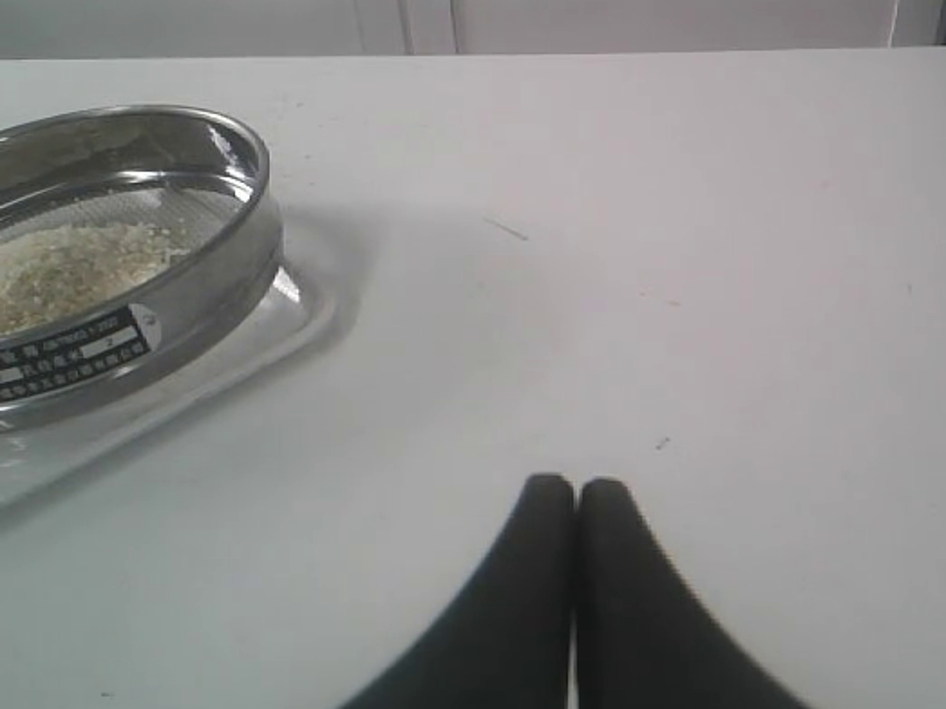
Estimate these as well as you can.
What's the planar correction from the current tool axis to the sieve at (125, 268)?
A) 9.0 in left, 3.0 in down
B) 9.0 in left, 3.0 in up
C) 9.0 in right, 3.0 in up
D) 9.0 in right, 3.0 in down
A
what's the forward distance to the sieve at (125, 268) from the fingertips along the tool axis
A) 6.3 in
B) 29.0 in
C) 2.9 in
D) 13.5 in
D
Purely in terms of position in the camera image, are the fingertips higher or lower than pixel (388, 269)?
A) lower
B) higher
A
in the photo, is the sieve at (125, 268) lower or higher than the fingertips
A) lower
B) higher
B
